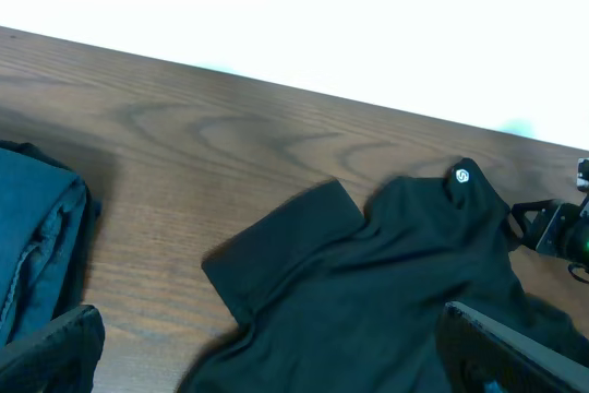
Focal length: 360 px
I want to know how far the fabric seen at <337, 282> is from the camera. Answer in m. 0.426 metres
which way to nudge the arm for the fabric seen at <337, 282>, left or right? Right
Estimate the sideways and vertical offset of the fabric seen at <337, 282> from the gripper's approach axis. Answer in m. 0.079 metres right, 0.208 metres down
